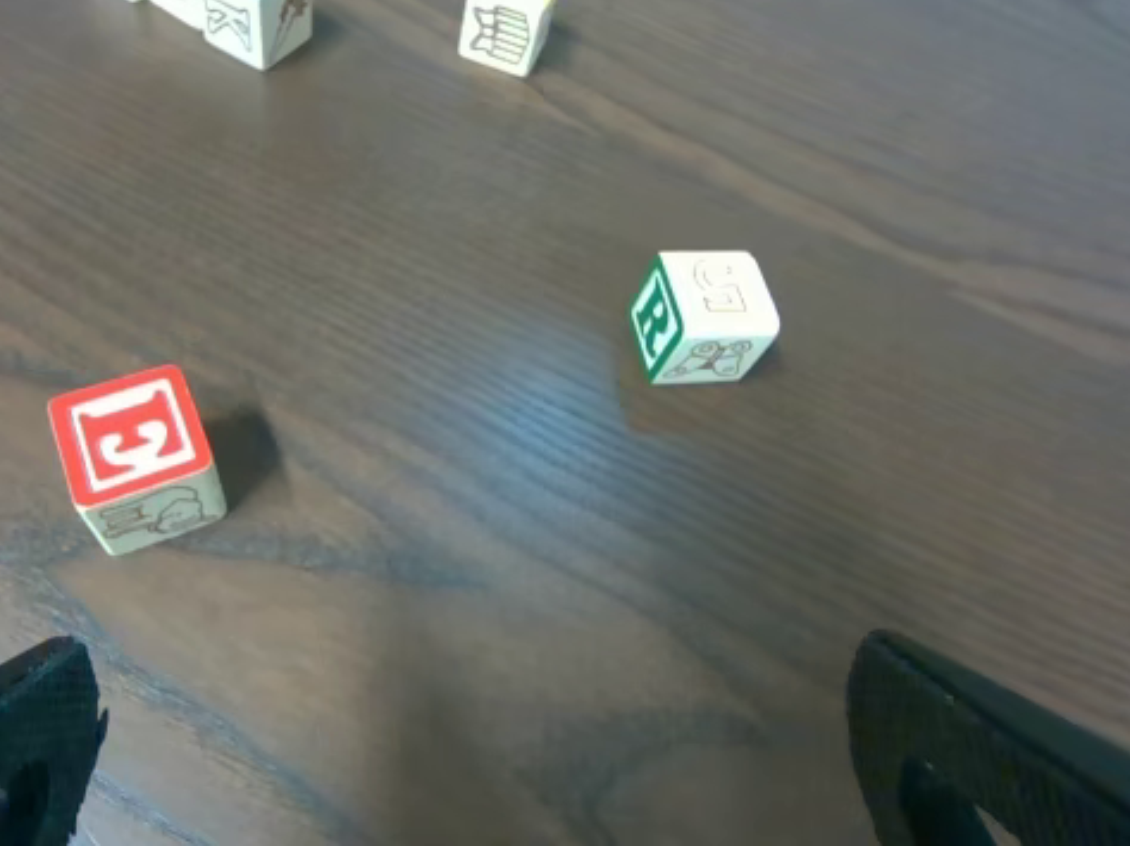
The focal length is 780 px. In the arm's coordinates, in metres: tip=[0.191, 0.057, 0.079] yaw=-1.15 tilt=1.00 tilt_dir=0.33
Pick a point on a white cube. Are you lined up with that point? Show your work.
White cube: pixel (702, 308)
Spot straight below the gripper: (401, 787)
Offset right in the picture ~ 0.076 m
Offset up in the picture ~ 0.121 m
Picture right, in the arm's axes = (cos(yaw), sin(yaw)) = (cos(-1.15), sin(-1.15)) = (0.408, -0.913)
Picture up, in the arm's axes = (-sin(yaw), cos(yaw)) = (0.913, 0.408)
Move = offset right * picture right + offset up * picture up = 0.076 * (0.408, -0.913) + 0.121 * (0.913, 0.408) = (0.141, -0.020) m
New position = tip + move = (0.191, 0.057) + (0.141, -0.020) = (0.332, 0.037) m
Length of the move = sqrt(0.141**2 + (-0.020)**2) = 0.142 m
Lined up (within 0.02 m)? 0.142 >= 0.02, so no
